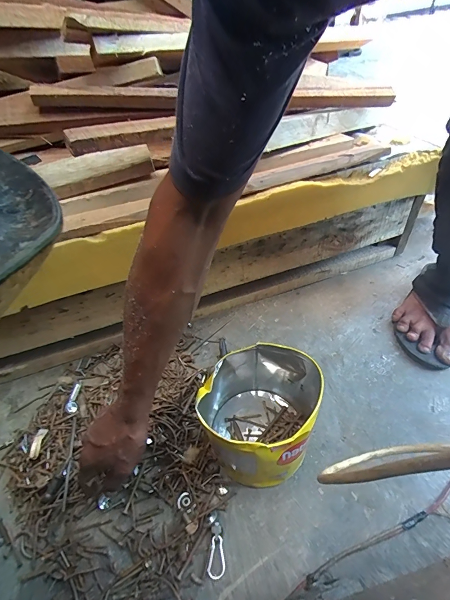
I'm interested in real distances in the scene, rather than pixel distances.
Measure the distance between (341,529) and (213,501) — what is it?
6.77 inches

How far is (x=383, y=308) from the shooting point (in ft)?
2.222

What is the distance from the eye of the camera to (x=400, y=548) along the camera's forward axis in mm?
411

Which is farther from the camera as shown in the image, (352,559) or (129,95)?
(129,95)

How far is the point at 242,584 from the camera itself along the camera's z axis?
403 mm

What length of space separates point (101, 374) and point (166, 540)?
30.2 centimetres

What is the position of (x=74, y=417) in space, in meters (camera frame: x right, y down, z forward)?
(-0.252, 0.197, 0.552)

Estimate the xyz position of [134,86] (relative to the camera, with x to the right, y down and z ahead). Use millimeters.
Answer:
(-153, -362, 558)

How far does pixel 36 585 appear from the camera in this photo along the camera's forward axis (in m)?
0.413

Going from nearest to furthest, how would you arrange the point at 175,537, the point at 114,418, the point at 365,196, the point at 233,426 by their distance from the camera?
the point at 114,418 < the point at 175,537 < the point at 233,426 < the point at 365,196

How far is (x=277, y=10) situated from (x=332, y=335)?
549 mm

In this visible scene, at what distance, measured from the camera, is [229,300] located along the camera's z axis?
27.09 inches

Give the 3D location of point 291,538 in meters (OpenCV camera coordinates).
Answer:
(0.086, 0.311, 0.429)

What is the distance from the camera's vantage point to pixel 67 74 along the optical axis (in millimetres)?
545

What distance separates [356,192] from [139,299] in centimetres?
46.1

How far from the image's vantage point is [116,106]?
55.4 cm

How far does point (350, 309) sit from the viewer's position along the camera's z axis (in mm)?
677

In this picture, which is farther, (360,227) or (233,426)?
(360,227)

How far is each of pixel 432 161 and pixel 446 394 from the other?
0.409 meters

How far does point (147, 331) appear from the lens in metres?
0.337

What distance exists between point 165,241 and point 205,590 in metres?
0.422

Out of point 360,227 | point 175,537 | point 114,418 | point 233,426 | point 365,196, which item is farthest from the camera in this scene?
point 360,227

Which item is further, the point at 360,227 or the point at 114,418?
the point at 360,227
